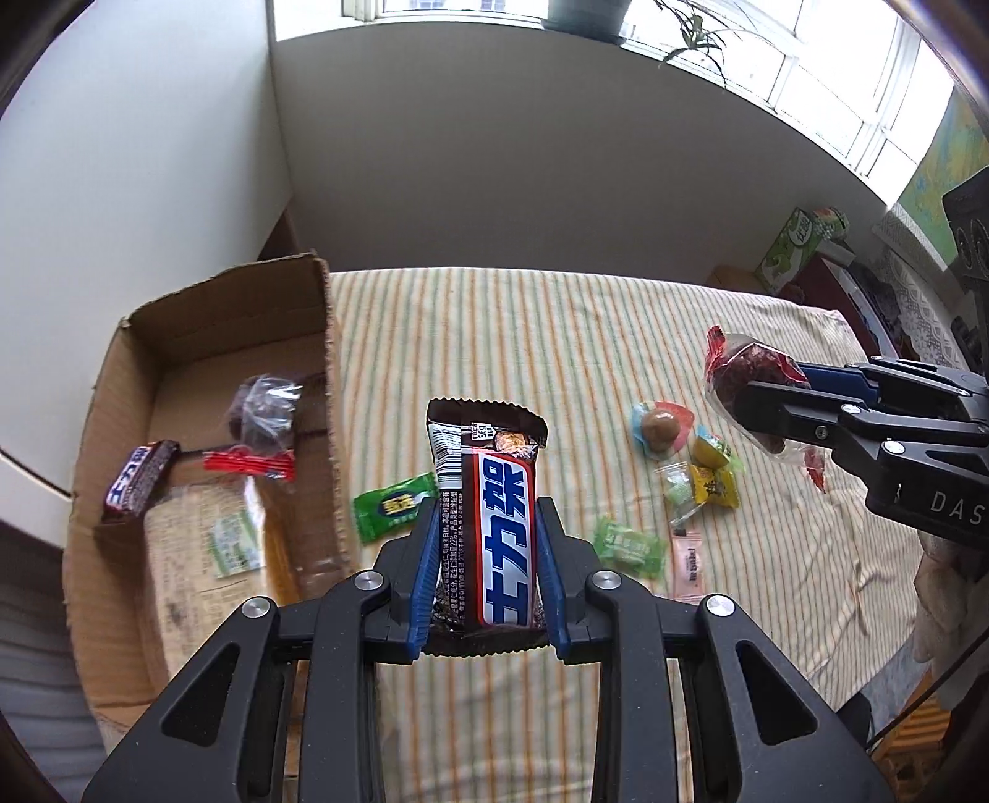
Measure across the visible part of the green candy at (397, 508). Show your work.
True size ≈ 2.2 cm
Opposite edges: (390, 485), (402, 525)
Apparent size = √((402 − 390)² + (525 − 485)²) = 42 px
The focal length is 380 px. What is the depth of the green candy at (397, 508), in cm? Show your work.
Distance from the camera = focal length × true size / apparent size = 380 × 2.2 / 42 = 19.9 cm
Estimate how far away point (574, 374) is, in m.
0.245
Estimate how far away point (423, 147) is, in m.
0.517
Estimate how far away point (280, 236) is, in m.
0.593
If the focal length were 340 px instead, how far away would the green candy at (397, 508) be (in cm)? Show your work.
Distance from the camera = focal length × true size / apparent size = 340 × 2.2 / 42 = 17.8 cm
